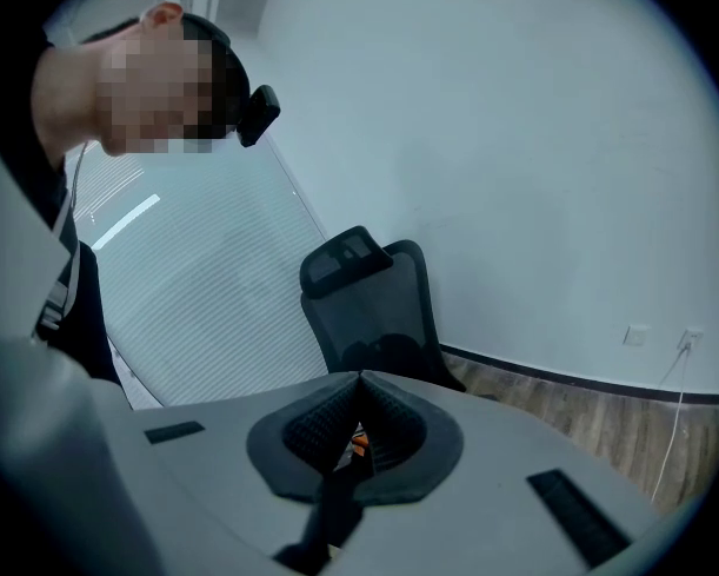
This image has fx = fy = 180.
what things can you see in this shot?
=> a person with headgear, a black mesh office chair, window blinds, a pale wall with outlets and a white cord, a wood-look floor, and the gripper up front.
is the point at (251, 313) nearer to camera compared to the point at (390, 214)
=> yep
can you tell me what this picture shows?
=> a tilted fisheye view past a grey gripper with dark textured pads, showing a person with a blurred face wearing something on their head, in a room with pale walls and an office chair.
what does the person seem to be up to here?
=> handling or testing a gripper device
